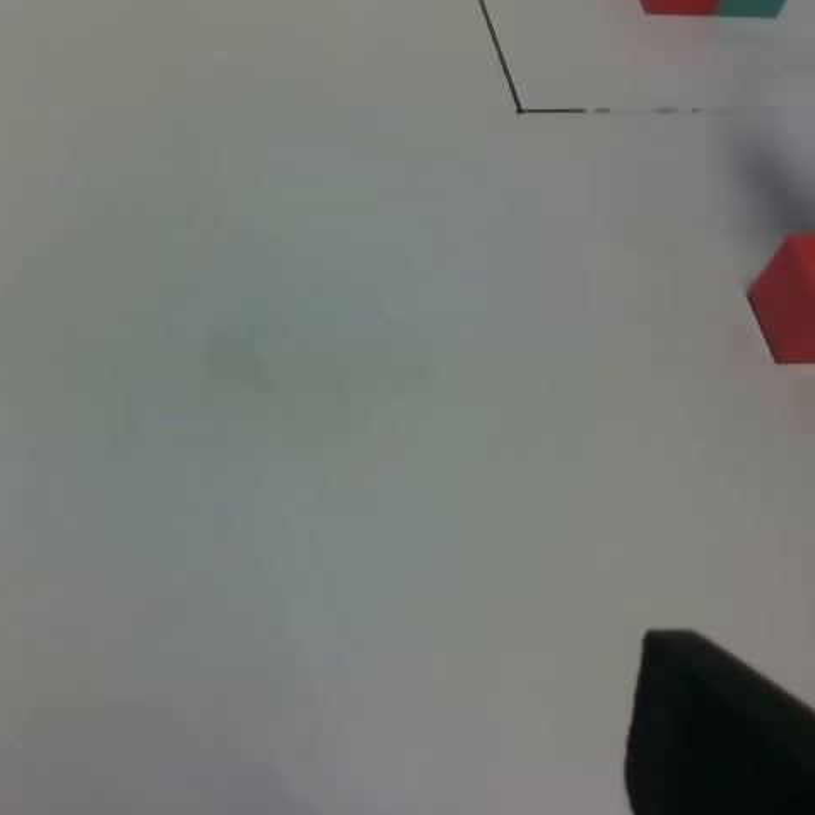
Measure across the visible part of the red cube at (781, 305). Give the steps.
Actual span ~ 4.9 cm
Opposite edges: (781, 246), (781, 363)
Span in pixels = 363 - 246 = 117 px
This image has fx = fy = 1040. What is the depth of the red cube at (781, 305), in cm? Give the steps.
Distance = focal length * actual span / span in pixels = 1040 * 4.9 / 117 = 43.6 cm
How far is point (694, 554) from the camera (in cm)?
39.0
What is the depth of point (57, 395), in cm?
41.3
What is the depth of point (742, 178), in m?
0.503
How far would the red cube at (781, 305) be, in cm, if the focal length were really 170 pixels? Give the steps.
Distance = focal length * actual span / span in pixels = 170 * 4.9 / 117 = 7.1 cm
